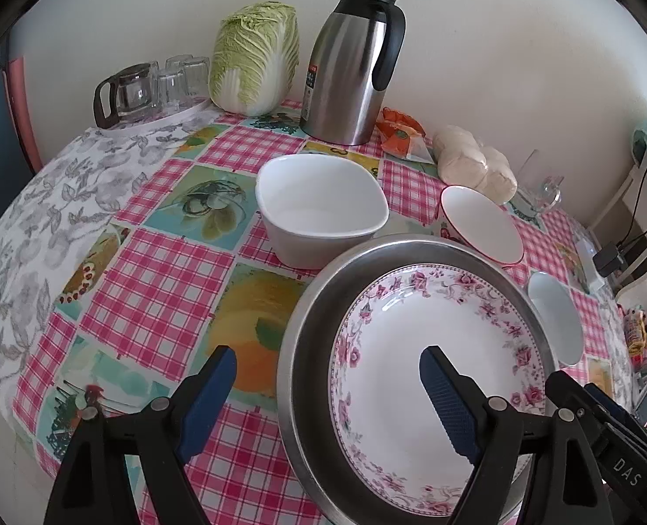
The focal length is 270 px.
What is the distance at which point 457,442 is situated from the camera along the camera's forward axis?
6.4 centimetres

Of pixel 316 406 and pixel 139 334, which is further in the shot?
pixel 139 334

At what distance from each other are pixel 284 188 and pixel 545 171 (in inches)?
17.61

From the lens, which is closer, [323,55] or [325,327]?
[325,327]

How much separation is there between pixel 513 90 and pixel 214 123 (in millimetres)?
598

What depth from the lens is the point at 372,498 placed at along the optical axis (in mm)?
95

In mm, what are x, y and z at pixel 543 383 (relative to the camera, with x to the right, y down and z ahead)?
(175, 93, 143)

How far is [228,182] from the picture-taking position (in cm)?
29.7

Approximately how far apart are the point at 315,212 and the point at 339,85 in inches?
8.13

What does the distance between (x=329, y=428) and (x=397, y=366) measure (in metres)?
0.072

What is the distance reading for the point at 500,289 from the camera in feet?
0.646

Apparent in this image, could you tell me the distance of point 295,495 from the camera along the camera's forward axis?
5.08 inches

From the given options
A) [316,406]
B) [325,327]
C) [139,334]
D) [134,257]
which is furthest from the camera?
[134,257]

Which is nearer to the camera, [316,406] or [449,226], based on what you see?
[316,406]

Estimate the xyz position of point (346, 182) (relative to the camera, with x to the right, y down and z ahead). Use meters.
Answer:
(0.023, -0.079, 0.256)

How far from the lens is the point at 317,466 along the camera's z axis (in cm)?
10.2

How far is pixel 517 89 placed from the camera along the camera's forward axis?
36.8cm

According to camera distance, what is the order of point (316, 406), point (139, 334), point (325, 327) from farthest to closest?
point (139, 334), point (325, 327), point (316, 406)

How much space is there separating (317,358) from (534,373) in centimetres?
17.9

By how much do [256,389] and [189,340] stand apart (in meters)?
0.065

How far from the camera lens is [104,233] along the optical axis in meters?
0.224

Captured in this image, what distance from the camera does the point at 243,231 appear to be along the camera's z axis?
25.6 cm

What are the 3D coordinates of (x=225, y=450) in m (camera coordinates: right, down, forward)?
(-0.067, 0.126, 0.141)
